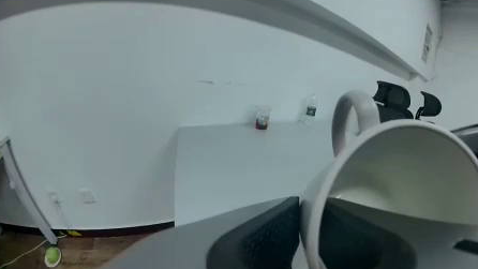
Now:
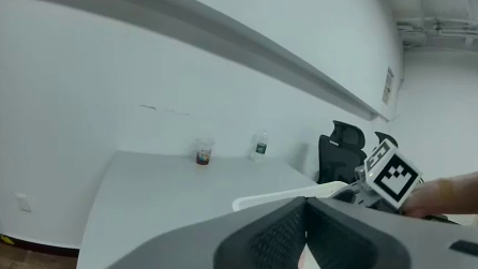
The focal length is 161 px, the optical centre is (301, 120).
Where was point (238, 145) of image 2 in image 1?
[289, 109]
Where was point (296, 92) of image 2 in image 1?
[339, 54]
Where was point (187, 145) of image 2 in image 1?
[244, 113]
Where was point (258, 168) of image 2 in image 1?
[310, 131]
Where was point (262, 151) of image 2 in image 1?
[312, 114]
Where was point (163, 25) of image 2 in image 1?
[207, 0]
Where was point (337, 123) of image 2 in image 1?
[381, 84]
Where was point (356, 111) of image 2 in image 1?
[396, 71]
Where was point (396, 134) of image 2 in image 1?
[434, 95]
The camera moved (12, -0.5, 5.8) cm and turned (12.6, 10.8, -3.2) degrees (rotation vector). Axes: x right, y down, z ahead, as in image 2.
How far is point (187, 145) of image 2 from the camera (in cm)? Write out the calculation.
Match in image 1: (244, 113)
Lens distortion: too large to triangulate
Depth by eye ≈ 75.6 cm
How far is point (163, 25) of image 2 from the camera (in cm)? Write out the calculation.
Match in image 1: (207, 0)
Lens distortion: too large to triangulate
Depth by eye ≈ 54.6 cm
